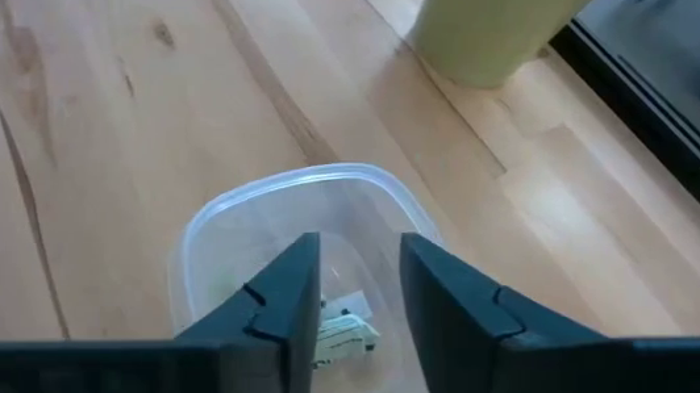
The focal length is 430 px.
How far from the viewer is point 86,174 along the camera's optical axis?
0.592 ft

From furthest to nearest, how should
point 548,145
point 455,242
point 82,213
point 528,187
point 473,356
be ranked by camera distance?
point 548,145, point 528,187, point 455,242, point 82,213, point 473,356

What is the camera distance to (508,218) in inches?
9.46

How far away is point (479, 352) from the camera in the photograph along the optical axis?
0.069m

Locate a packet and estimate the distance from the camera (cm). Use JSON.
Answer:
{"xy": [340, 323], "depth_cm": 17.4}

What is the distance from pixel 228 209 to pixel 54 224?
87mm

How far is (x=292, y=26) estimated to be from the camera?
0.265m

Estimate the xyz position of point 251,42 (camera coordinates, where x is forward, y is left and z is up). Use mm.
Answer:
(248, 58, 91)

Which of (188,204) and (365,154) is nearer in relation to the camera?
(188,204)

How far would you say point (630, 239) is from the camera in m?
0.260

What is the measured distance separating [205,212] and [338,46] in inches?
6.85

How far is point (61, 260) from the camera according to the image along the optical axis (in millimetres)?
161

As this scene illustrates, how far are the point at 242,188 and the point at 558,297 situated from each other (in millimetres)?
173

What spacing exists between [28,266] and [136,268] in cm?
3.8

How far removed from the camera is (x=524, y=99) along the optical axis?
0.297 meters

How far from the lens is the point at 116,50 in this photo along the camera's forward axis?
217 millimetres

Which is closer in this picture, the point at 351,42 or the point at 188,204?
the point at 188,204

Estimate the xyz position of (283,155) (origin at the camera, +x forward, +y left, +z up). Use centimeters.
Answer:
(21.6, 3.4, 2.1)
